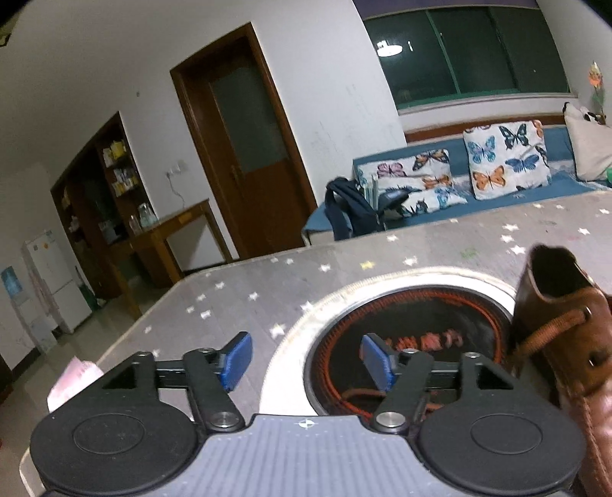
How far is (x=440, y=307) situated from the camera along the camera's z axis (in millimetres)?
309

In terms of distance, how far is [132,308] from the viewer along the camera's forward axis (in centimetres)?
224.1

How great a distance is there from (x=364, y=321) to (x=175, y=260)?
2.846 metres

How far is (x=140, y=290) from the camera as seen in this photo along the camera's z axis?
3160 millimetres

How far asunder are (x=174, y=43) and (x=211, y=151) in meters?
1.141

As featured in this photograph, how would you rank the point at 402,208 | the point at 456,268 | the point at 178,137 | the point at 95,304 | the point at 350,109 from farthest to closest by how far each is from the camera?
the point at 95,304 > the point at 178,137 > the point at 350,109 > the point at 402,208 > the point at 456,268

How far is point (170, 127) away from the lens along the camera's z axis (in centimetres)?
209.1

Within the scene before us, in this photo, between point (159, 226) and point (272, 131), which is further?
point (272, 131)

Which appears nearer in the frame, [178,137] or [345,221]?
[345,221]

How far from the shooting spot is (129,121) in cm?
213.1

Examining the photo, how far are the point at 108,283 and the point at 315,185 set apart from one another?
3.317m

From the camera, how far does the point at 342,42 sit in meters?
1.481

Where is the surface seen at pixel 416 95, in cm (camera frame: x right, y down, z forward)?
(96.5, -153.6, 202.9)

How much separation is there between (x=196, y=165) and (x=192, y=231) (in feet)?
2.118

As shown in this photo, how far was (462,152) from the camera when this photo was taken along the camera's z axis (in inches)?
58.70

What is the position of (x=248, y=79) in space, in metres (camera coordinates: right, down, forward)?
(-0.495, -1.593, 1.956)

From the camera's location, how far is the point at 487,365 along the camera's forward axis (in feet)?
0.256

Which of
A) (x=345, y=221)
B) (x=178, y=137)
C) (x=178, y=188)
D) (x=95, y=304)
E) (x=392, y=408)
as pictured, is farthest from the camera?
(x=95, y=304)

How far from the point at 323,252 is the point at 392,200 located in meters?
0.779

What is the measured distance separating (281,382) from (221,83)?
8.439 ft

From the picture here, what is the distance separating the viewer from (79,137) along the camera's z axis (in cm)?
232.8

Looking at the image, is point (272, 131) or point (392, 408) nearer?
point (392, 408)

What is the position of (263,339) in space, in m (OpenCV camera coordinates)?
(-0.058, 0.094, 0.369)
